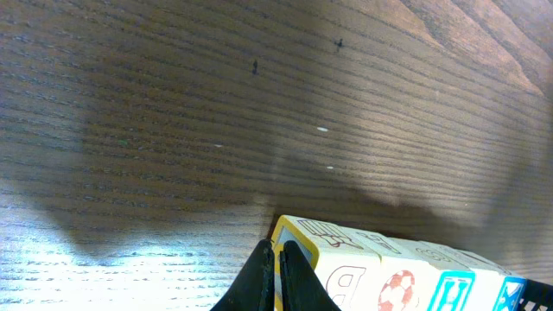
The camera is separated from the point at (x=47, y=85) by 81 millimetres.
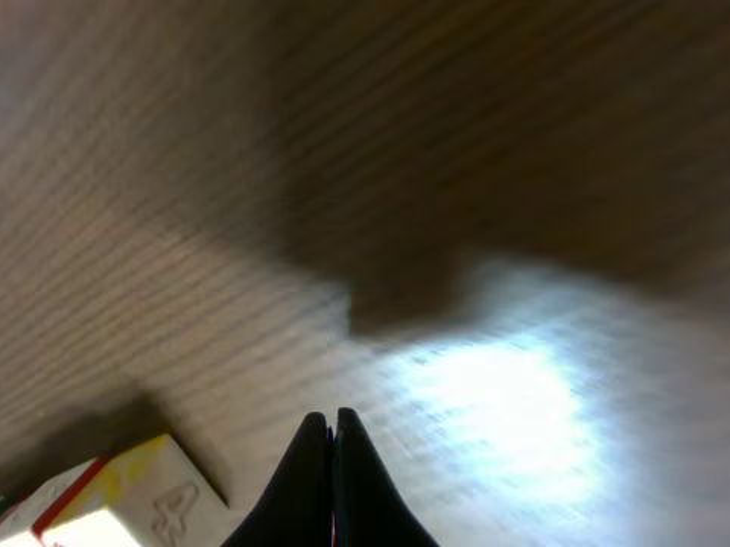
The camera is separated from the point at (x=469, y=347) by 108 millimetres.
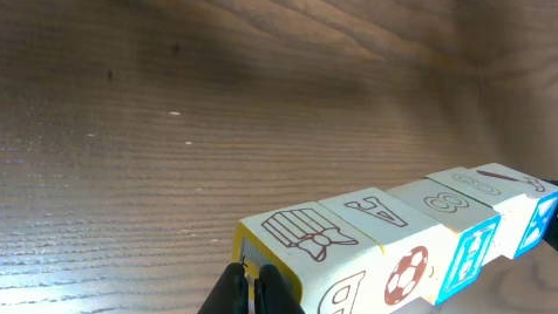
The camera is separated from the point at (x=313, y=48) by 257 millimetres.
